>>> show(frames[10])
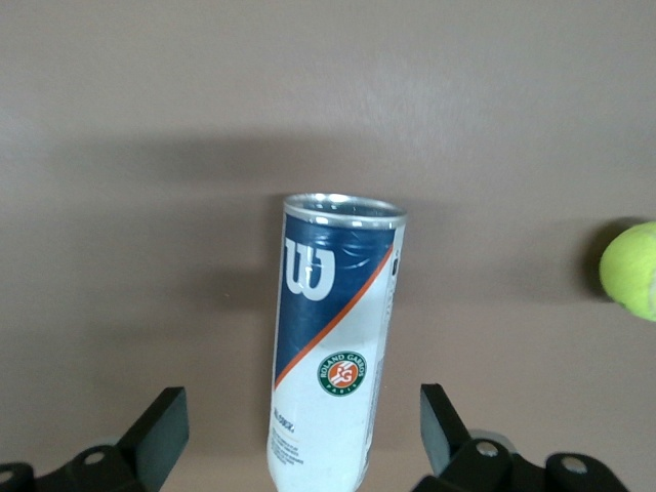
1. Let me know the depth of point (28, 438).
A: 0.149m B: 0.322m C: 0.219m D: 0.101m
B
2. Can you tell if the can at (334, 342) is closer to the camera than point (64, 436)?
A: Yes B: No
A
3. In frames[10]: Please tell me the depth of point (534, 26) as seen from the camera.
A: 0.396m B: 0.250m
B
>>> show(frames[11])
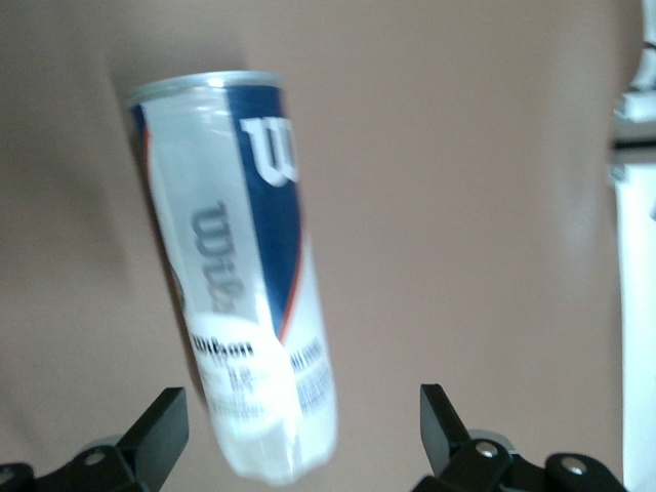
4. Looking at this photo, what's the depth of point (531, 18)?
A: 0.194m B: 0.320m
B
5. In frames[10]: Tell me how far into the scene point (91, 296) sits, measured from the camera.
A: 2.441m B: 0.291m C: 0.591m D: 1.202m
B
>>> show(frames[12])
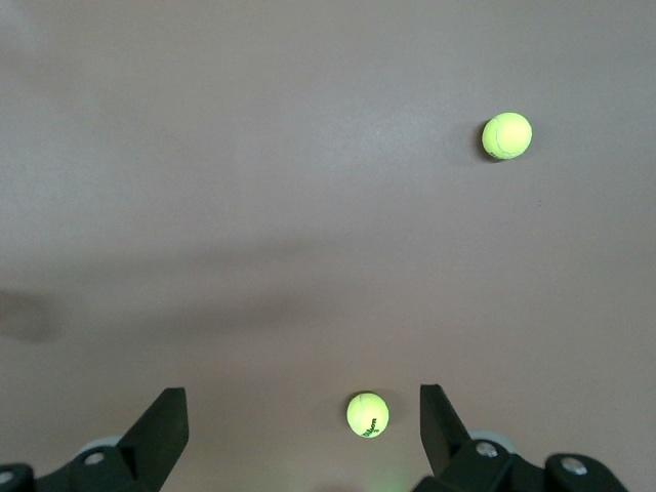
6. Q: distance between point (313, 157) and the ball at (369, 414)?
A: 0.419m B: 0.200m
A
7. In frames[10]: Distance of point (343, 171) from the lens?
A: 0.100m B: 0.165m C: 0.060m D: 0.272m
D
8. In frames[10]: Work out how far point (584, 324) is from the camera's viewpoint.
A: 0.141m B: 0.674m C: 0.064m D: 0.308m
D
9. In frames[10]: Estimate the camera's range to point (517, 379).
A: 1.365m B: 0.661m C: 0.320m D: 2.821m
C
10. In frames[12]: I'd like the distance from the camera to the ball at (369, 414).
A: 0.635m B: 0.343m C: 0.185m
A
